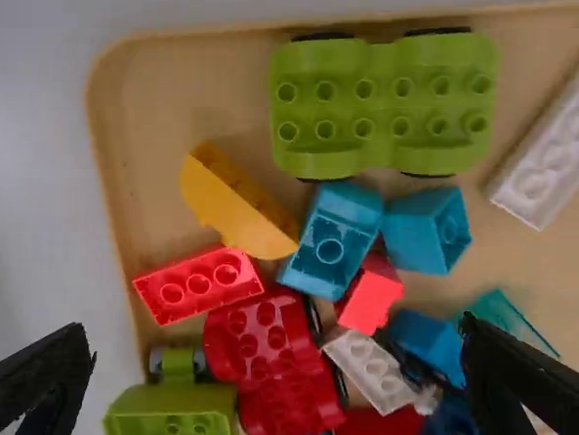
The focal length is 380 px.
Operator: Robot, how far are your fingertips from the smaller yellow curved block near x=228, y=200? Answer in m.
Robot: 0.085 m
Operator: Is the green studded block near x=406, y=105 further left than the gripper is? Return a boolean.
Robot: false
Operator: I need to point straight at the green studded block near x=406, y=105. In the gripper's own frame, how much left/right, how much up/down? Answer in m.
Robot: right: 0.056 m, up: 0.039 m
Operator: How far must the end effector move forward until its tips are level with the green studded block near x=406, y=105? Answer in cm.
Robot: 9.4 cm
